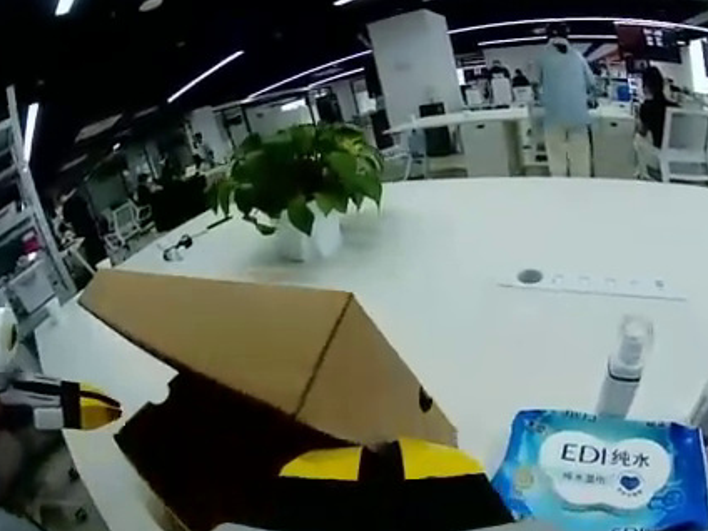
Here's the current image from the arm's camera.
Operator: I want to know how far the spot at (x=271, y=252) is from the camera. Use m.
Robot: ~0.873 meters
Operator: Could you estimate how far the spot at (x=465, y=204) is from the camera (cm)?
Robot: ~83.6 centimeters
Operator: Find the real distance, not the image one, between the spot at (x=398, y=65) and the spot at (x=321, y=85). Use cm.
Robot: ~148.0 centimeters
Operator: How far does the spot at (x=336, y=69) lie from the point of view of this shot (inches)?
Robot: ~220.7 inches
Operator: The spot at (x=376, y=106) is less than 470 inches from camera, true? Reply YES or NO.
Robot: YES
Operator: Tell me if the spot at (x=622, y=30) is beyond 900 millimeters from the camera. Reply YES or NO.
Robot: YES
